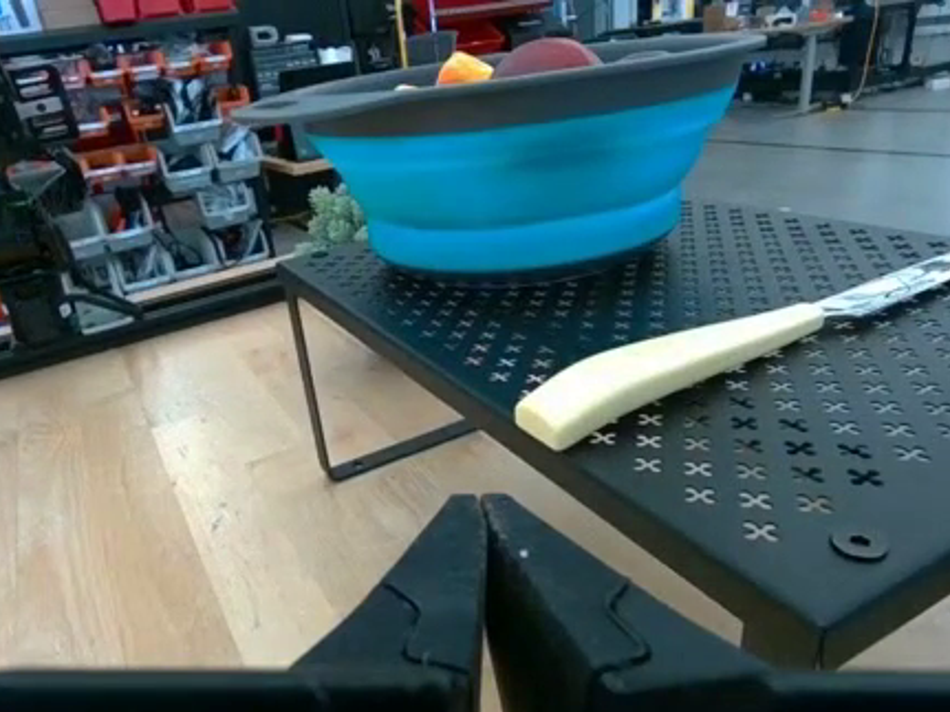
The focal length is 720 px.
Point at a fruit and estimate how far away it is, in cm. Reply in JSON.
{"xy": [547, 54], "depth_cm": 24.6}
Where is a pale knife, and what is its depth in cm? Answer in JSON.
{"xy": [635, 373], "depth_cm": 19.1}
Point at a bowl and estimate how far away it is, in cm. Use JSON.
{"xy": [514, 175], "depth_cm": 25.1}
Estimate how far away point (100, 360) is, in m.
0.689
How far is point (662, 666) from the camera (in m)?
0.058
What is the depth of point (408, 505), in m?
0.410
